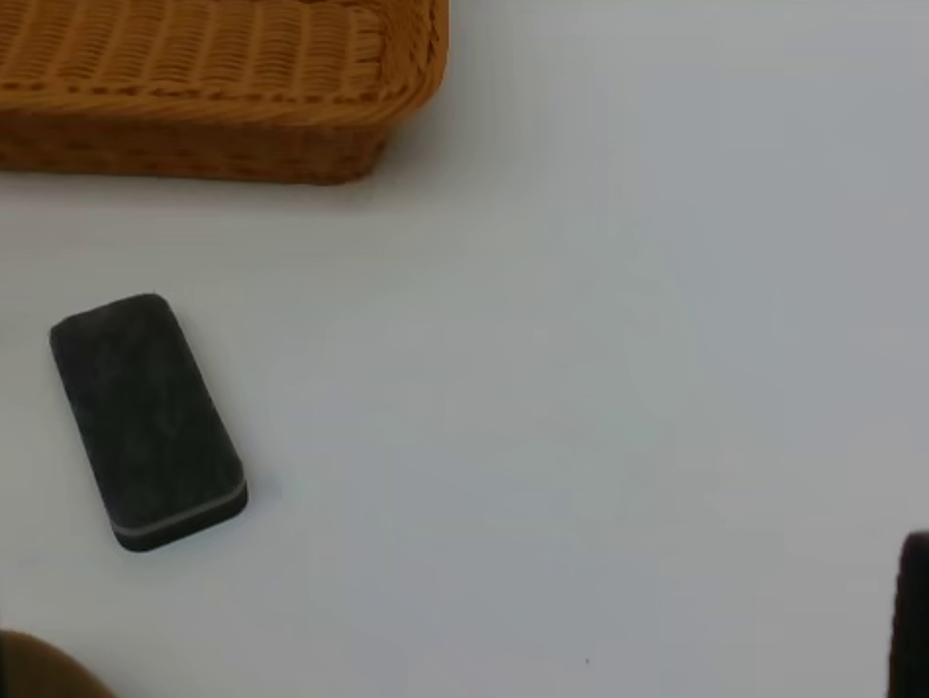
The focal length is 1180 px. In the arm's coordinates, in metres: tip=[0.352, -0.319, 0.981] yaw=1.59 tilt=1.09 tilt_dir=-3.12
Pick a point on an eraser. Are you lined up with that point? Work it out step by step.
Eraser: at (147, 420)
Spot straight below the gripper: below the image
Error right in the image ≈ -0.104 m
Error up in the image ≈ 0.201 m
Image right, in the arm's axes = (cos(yaw), sin(yaw)) = (cos(1.59), sin(1.59)) = (-0.019, 1.000)
Image up, in the arm's axes = (-sin(yaw), cos(yaw)) = (-1.000, -0.019)
Move = error right × image right + error up × image up = -0.104 × (-0.019, 1.000) + 0.201 × (-1.000, -0.019) = (-0.199, -0.108) m
New position = tip + move = (0.352, -0.319) + (-0.199, -0.108) = (0.153, -0.427) m
Length of the move = √((-0.199)² + (-0.108)²) = 0.226 m
Lined up (within 0.02 m)? 0.226 ≥ 0.02, so no
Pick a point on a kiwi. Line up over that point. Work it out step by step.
Kiwi: at (65, 697)
Spot straight below the gripper: below the image
Error right in the image ≈ -0.111 m
Error up in the image ≈ 0.090 m
Image right, in the arm's axes = (cos(yaw), sin(yaw)) = (cos(1.59), sin(1.59)) = (-0.019, 1.000)
Image up, in the arm's axes = (-sin(yaw), cos(yaw)) = (-1.000, -0.019)
Move = error right × image right + error up × image up = -0.111 × (-0.019, 1.000) + 0.090 × (-1.000, -0.019) = (-0.088, -0.113) m
New position = tip + move = (0.352, -0.319) + (-0.088, -0.113) = (0.264, -0.432) m
Length of the move = √((-0.088)² + (-0.113)²) = 0.143 m
Lined up to begin with (within 0.02 m)? 0.143 ≥ 0.02, so no
